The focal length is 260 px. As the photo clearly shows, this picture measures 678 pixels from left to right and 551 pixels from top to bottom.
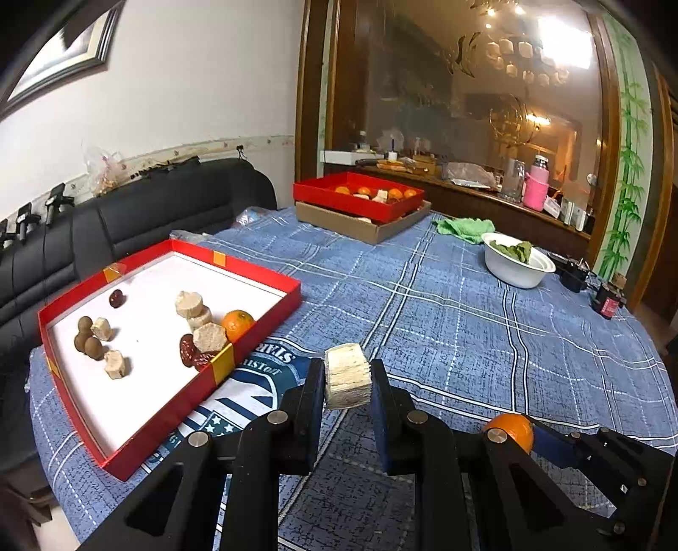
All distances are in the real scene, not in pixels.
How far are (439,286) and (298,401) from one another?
0.996 feet

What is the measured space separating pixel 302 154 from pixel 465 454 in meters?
1.551

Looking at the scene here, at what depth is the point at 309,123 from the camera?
4.035 ft

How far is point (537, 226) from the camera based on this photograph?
2.096 ft

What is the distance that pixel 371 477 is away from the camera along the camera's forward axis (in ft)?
0.455

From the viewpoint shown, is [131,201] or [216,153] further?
[216,153]

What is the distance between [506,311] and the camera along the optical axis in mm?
306

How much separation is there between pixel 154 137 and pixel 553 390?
1614 millimetres

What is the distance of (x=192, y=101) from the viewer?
904mm

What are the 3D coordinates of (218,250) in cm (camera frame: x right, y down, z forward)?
(-20.4, -8.5, 39.8)

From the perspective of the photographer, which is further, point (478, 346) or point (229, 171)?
point (229, 171)

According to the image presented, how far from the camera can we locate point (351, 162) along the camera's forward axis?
3.289ft

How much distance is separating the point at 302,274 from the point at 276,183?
1.420 m

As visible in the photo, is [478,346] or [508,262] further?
[508,262]

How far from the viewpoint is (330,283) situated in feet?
1.079

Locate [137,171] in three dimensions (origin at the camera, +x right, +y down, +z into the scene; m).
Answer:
(-1.008, -0.642, 0.874)

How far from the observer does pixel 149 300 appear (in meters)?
0.260

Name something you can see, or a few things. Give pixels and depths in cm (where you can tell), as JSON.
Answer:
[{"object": "brown cardboard box", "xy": [360, 226], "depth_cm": 45.6}, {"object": "white floor", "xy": [263, 313]}, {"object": "worktop", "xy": [466, 321], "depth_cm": 28.0}]
